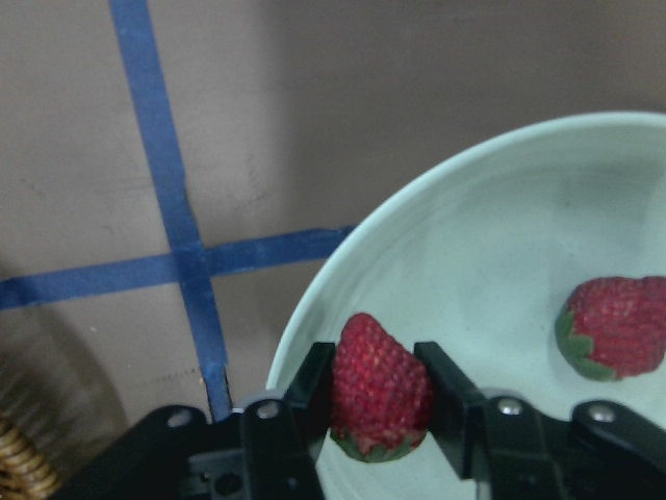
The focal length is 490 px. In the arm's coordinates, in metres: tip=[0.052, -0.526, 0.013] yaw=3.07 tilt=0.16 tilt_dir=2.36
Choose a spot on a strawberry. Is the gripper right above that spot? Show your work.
Strawberry: at (382, 385)
Where the gripper would land: (376, 366)
Offset right in the picture ~ -0.004 m
Offset up in the picture ~ 0.014 m, after correcting for the viewing angle (in raw pixels, the point is below the landing spot)
Picture right, in the arm's axes = (cos(yaw), sin(yaw)) = (cos(3.07), sin(3.07)) = (-0.997, 0.072)
Picture up, in the arm's axes = (-sin(yaw), cos(yaw)) = (-0.072, -0.997)
Move = offset right * picture right + offset up * picture up = -0.004 * (-0.997, 0.072) + 0.014 * (-0.072, -0.997) = (0.003, -0.014) m
Goal = tip + move = (0.052, -0.526) + (0.003, -0.014) = (0.055, -0.540) m
Length of the move = sqrt(0.003**2 + (-0.014)**2) = 0.014 m
Lined up (within 0.02 m)? 0.014 < 0.02, so yes
